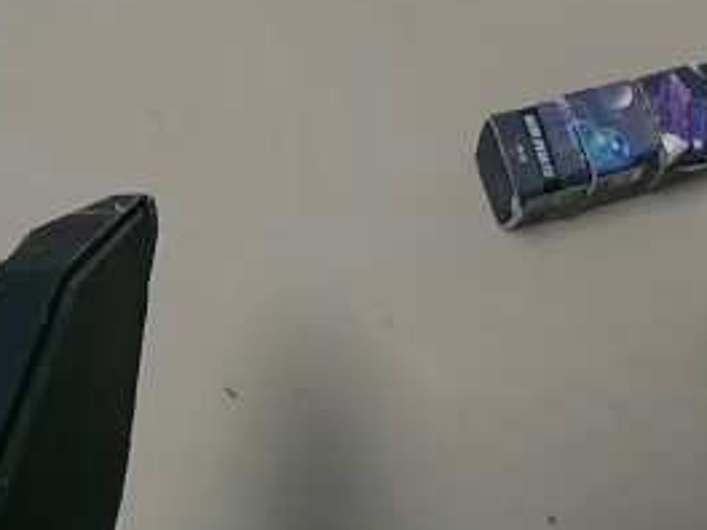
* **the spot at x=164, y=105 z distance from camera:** 18.4 centimetres
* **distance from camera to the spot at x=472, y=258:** 17.6 centimetres
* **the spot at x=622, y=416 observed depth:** 16.8 centimetres
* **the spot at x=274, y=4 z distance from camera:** 19.2 centimetres
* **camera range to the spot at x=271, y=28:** 19.0 centimetres
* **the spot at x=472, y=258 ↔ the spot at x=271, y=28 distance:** 5.7 centimetres
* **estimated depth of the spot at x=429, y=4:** 19.3 centimetres
